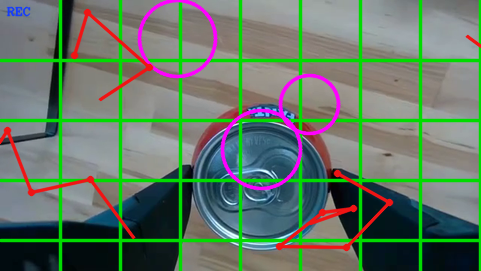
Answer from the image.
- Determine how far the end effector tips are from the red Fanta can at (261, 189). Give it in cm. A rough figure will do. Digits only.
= 1
